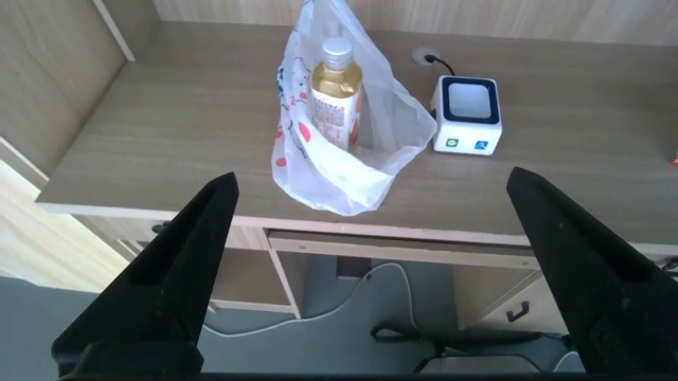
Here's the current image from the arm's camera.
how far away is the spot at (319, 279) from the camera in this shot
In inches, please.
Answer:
45.2 inches
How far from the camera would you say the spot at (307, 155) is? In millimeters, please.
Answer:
470 millimeters
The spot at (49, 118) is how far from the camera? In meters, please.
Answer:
0.536 meters
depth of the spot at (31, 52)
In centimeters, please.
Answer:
49.7 centimeters
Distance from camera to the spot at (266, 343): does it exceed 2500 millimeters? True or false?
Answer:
false
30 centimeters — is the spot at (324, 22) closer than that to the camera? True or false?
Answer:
false
